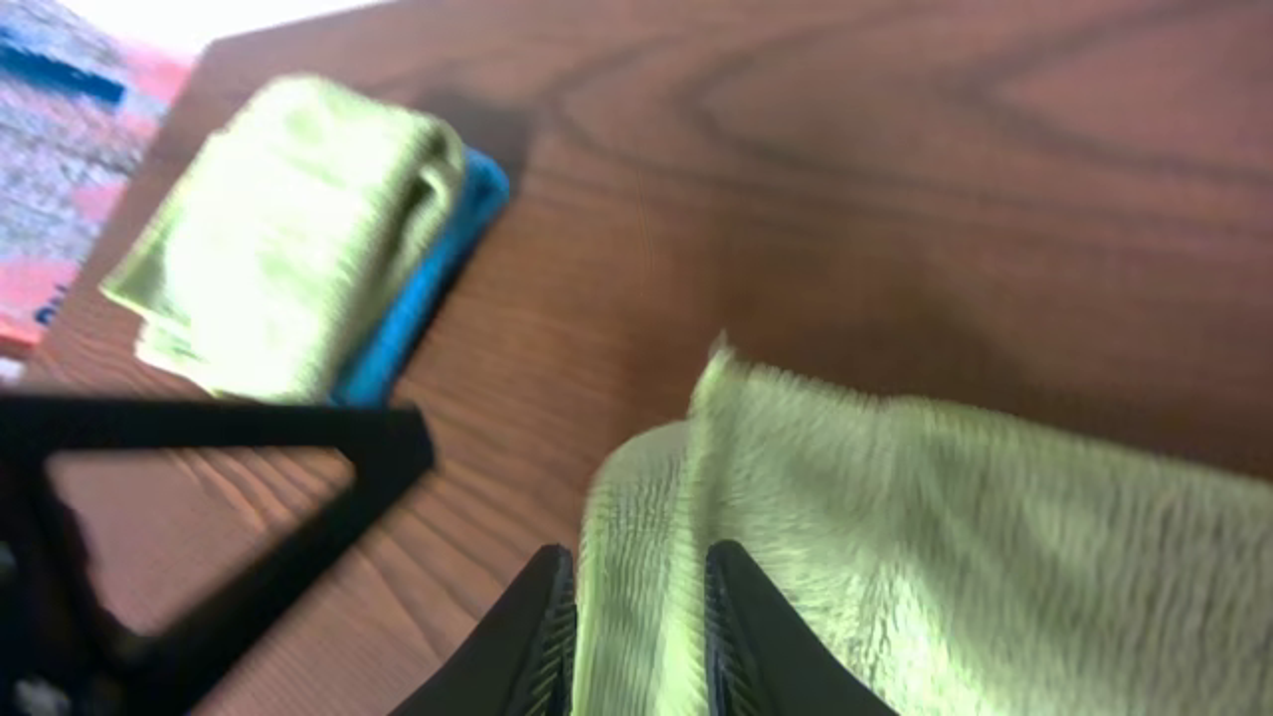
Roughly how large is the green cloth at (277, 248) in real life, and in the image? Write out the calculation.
True size ≈ 14.8 cm
Opposite edges: (189, 377), (378, 103)
Size in the image = √((378 − 189)² + (377 − 103)²) = 333 px
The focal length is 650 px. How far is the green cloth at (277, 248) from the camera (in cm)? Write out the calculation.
Depth = focal length × true size / size in the image = 650 × 14.8 / 333 = 28.9 cm
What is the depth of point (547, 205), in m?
0.298
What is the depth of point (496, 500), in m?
0.254
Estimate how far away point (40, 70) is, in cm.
68.6
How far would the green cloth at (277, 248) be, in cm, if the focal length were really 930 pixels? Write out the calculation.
Depth = focal length × true size / size in the image = 930 × 14.8 / 333 = 41.3 cm
